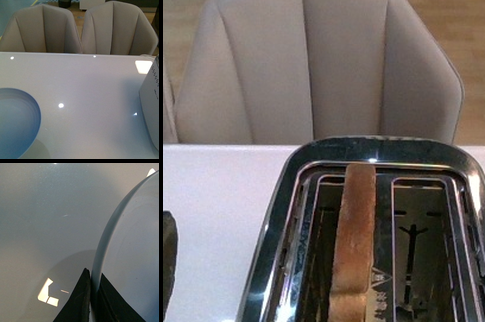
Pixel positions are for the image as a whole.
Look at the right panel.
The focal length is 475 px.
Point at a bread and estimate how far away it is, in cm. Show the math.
Location: (349, 264)
Edge pixels: (334, 263), (370, 267)
Apparent size = √((370 − 334)² + (267 − 263)²) = 36 px
True size ≈ 1.9 cm
Distance from the camera = focal length × true size / apparent size = 475 × 1.9 / 36 = 25.1 cm
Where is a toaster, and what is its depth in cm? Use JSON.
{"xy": [379, 276], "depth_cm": 26.8}
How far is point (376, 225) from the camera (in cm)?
30.2
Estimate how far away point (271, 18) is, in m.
0.844
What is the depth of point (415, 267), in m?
0.390
